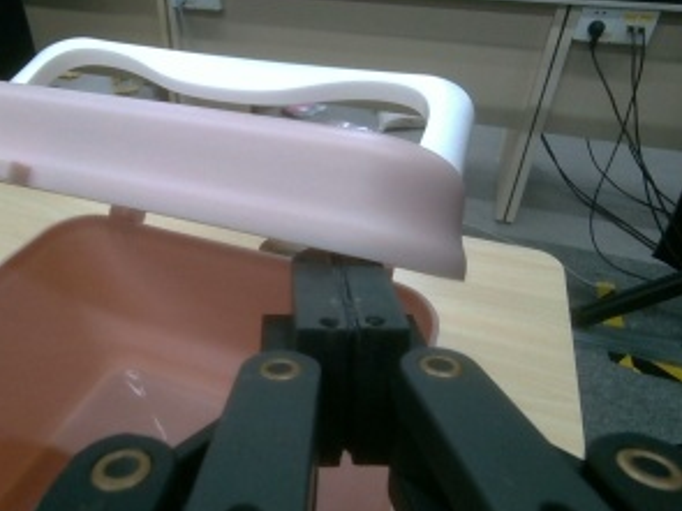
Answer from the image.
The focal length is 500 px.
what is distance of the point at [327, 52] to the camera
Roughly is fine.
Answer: roughly 5 feet
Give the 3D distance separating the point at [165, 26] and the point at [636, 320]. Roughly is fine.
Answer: roughly 5 feet
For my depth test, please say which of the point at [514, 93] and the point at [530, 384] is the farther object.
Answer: the point at [514, 93]
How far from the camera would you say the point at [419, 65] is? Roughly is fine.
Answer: roughly 5 feet
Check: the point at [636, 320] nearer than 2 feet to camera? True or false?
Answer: false
